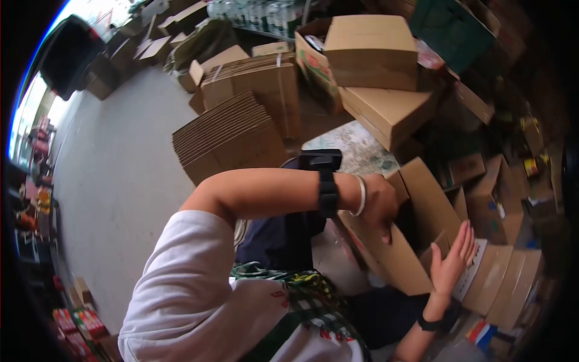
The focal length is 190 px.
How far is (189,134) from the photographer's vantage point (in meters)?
0.67

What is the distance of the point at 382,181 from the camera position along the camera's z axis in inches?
10.97

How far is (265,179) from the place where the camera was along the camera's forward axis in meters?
0.24

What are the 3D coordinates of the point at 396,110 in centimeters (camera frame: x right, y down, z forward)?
(29.6, -19.4, 45.1)

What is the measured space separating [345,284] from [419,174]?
0.66 m

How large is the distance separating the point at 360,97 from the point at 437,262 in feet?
1.60

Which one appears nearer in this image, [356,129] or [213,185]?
[213,185]

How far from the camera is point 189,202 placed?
8.74 inches

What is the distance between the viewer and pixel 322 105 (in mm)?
863

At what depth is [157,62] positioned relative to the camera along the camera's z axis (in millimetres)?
1101

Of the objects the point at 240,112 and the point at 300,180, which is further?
the point at 240,112

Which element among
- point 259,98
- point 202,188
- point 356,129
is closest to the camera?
point 202,188

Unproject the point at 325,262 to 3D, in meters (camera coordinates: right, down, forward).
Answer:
(0.145, 0.381, 0.766)

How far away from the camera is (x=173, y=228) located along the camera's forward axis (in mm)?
176

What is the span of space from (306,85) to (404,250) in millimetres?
836

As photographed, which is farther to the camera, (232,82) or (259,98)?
(259,98)

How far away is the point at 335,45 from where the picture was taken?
412 millimetres

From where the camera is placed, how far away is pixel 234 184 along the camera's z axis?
0.24 meters

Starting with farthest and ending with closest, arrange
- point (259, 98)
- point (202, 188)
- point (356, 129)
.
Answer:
point (259, 98) → point (356, 129) → point (202, 188)

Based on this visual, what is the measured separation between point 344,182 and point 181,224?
0.22 m

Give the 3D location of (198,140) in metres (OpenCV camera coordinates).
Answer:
(-0.375, -0.147, 0.662)

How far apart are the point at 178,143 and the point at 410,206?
0.84m

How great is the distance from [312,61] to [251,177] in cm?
65.6
